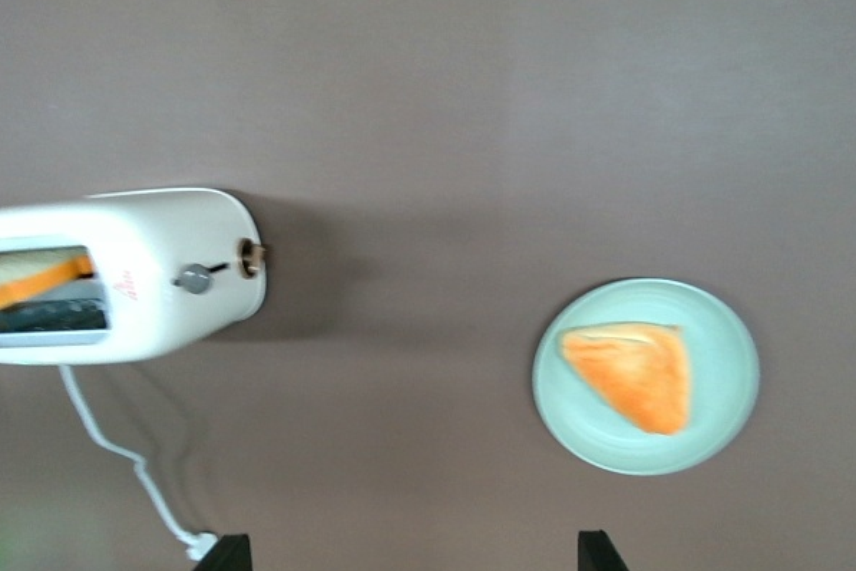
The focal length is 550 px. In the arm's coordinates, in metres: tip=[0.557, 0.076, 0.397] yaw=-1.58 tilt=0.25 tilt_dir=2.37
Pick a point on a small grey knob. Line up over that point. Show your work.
Small grey knob: pixel (195, 280)
Going straight down, the gripper lands at: (519, 267)
Error right in the image ≈ -0.239 m
Error up in the image ≈ 0.015 m (as if seen from straight overhead; perspective puts the point's pixel below the landing spot)
Image right, in the arm's axes = (cos(yaw), sin(yaw)) = (cos(-1.58), sin(-1.58)) = (-0.009, -1.000)
Image up, in the arm's axes = (-sin(yaw), cos(yaw)) = (1.000, -0.009)
Move = error right × image right + error up × image up = -0.239 × (-0.009, -1.000) + 0.015 × (1.000, -0.009) = (0.017, 0.239) m
New position = tip + move = (0.557, 0.076) + (0.017, 0.239) = (0.574, 0.315) m
Distance to move = √(0.017² + 0.239²) = 0.240 m
Lined up before moving (within 0.02 m)? 0.240 ≥ 0.02, so no
